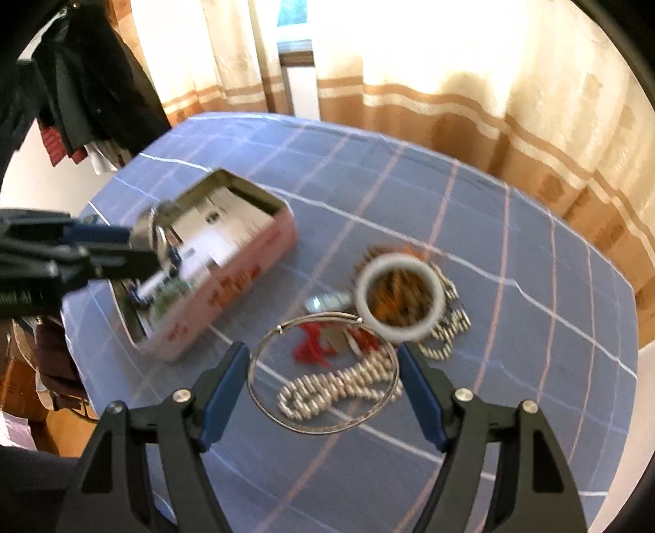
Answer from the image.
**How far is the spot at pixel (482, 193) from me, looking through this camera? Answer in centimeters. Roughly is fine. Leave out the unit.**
28

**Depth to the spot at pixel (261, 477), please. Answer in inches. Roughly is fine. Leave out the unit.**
6

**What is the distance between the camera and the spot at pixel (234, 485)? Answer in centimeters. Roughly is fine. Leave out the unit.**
15

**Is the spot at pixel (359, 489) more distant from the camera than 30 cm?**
no

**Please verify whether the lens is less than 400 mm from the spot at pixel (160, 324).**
yes

